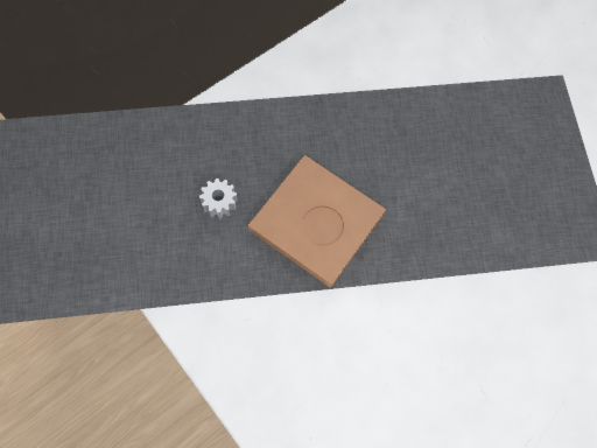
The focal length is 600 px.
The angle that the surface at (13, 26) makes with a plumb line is 0°.
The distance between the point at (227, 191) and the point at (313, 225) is 9.5 cm.
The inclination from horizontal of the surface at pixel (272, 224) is 0°.
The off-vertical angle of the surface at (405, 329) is 90°.
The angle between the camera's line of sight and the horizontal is 70°.
